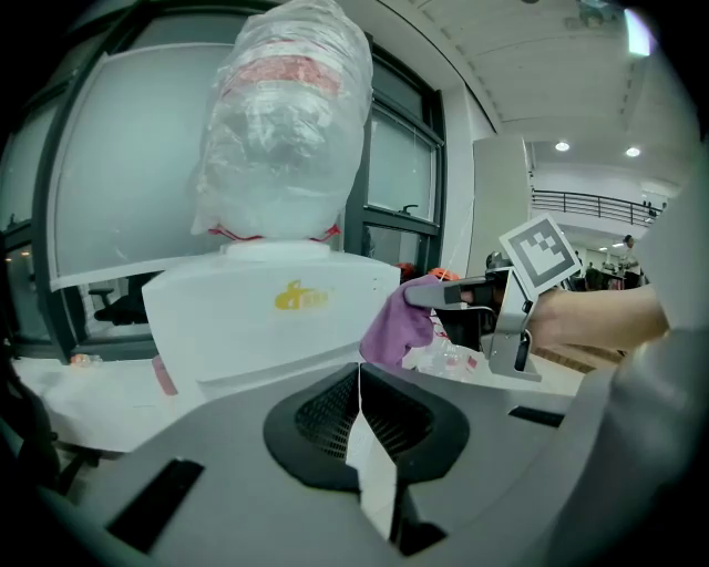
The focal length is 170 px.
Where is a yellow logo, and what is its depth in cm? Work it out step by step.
Pixel: (301, 296)
Edge pixels: (277, 295), (327, 295)
Span in the image = 327 - 277 = 50 px
True span ≈ 4.9 cm
Depth = focal length · true span / span in the image = 170 · 4.9 / 50 = 16.7 cm
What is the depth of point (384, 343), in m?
0.20
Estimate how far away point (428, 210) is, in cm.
128.4
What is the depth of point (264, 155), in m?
0.13
